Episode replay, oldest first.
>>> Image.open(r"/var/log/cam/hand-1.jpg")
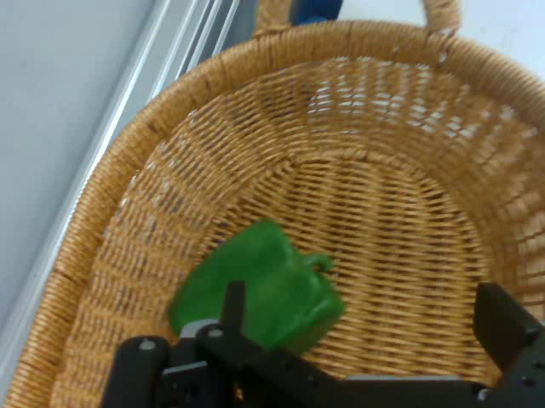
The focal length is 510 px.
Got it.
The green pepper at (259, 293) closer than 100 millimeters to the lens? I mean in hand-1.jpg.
nope

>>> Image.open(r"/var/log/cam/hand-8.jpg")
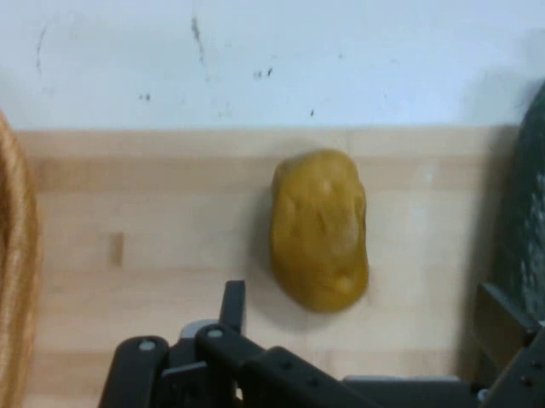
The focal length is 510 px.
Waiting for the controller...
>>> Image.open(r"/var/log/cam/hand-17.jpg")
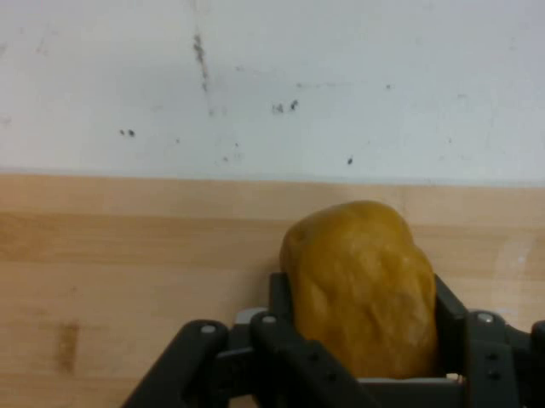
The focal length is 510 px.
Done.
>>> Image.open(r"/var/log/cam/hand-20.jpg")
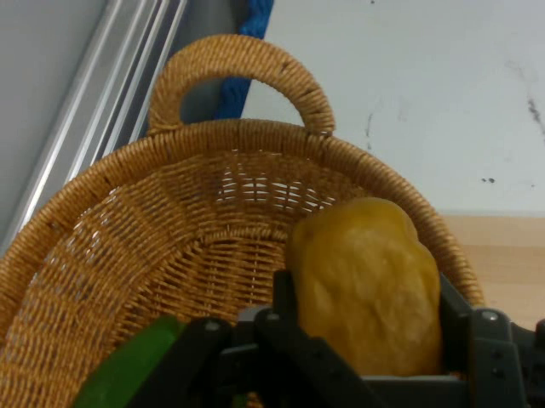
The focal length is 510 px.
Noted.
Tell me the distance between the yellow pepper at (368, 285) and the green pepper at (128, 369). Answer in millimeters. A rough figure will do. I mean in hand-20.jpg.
149 millimeters

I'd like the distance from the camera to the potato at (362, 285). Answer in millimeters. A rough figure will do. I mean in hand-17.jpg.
150 millimeters

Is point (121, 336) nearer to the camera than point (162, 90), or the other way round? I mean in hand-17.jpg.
point (121, 336)

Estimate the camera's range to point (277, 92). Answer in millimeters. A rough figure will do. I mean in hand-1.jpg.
321 millimeters

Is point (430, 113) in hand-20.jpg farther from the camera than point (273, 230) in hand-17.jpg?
yep

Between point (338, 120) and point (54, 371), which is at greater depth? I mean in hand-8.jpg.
point (338, 120)

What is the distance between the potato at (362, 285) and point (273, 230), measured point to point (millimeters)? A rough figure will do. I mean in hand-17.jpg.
93 millimeters

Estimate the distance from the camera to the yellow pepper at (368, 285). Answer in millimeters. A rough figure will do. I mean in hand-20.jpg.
147 millimeters

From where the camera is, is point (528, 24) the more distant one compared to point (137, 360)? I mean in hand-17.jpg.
yep

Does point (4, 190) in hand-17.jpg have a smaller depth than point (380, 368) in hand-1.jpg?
yep

